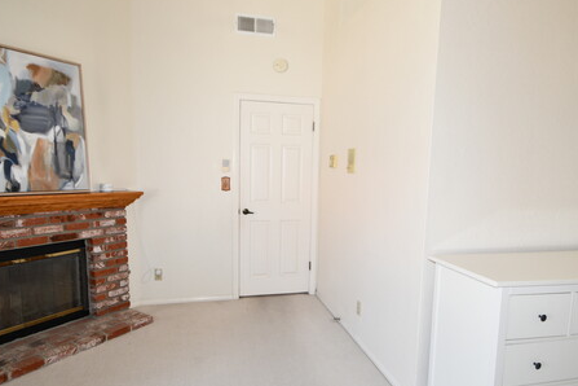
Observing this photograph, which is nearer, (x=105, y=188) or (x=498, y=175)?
(x=498, y=175)

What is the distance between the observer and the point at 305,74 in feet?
13.2

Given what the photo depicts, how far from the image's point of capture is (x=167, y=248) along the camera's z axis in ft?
12.5

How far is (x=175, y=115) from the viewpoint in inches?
149

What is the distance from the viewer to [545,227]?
2245 millimetres

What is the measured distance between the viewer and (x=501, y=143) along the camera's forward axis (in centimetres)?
215

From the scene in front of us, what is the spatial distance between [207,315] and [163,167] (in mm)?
1524

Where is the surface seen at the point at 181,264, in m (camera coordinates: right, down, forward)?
(-1.12, 0.76, 3.87)

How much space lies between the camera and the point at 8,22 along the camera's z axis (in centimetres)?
284

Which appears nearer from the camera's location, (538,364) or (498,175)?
(538,364)

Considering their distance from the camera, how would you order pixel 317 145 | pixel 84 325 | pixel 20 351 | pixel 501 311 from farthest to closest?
pixel 317 145, pixel 84 325, pixel 20 351, pixel 501 311

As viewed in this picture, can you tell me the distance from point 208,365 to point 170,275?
4.67 feet

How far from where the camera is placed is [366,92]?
2.95 metres

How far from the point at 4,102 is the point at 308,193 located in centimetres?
273

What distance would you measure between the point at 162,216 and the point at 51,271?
1061 millimetres

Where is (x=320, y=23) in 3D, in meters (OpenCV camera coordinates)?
(0.33, -1.76, 4.04)

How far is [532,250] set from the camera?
2.24m

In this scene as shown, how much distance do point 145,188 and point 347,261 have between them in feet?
6.91

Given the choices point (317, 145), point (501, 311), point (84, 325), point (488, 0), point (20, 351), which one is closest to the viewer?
point (501, 311)

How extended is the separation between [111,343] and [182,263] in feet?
3.53

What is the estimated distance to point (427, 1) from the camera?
216 centimetres

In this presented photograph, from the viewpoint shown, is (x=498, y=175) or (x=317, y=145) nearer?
(x=498, y=175)

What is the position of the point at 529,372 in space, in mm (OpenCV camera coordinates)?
(1114, 831, 1639)
